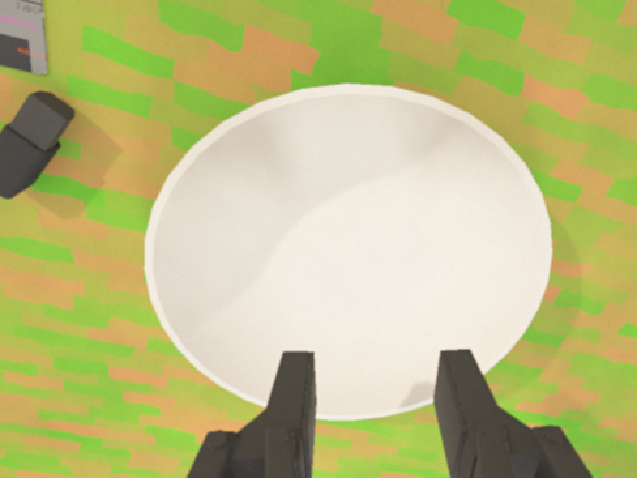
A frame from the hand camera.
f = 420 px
proximity winner pixel <30, 259> vs the plug @ <25, 145> ... the plug @ <25, 145>
proximity winner the bowl @ <347, 246> vs pixel <445, 15> ... pixel <445, 15>
proximity winner pixel <422, 383> vs pixel <123, 122> ... pixel <123, 122>
pixel <128, 38> depth estimate ... 152 mm
camera depth of pixel <347, 196> ... 176 mm
depth at pixel <20, 132> ... 160 mm
Euclidean pixel <445, 15>–the plug @ <25, 145> ... 160 mm
